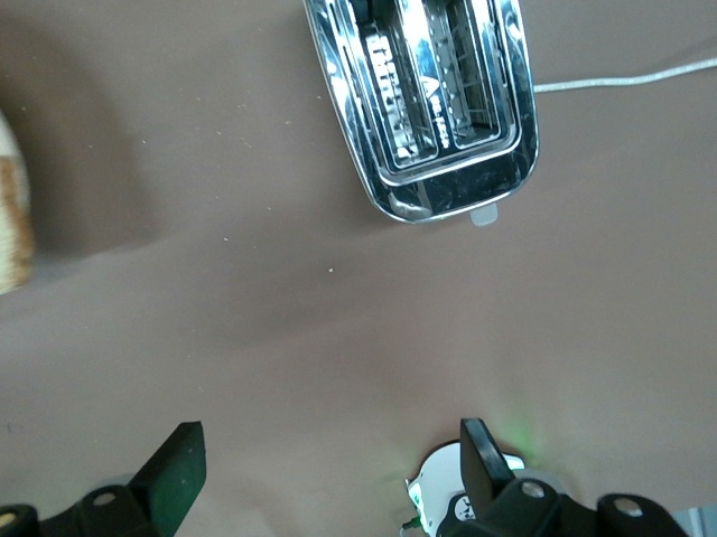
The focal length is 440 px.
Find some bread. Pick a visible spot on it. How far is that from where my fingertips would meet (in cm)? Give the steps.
Where the fingertips would meet: at (332, 427), depth ~ 16.4 cm
Bread: at (16, 235), depth ~ 49.4 cm
Forward = object depth - fingertip depth = 49.4 - 16.4 = 33.0 cm
Right of the fingertips ~ -38.6 cm
Down from the fingertips ~ -10.0 cm
Distance = sqrt(forward**2 + right**2 + down**2) = sqrt(33.0**2 + (-38.6)**2 + (-10.0)**2) = 51.8 cm
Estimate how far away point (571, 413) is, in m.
0.65
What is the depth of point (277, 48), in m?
0.49
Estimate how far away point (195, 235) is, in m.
0.57
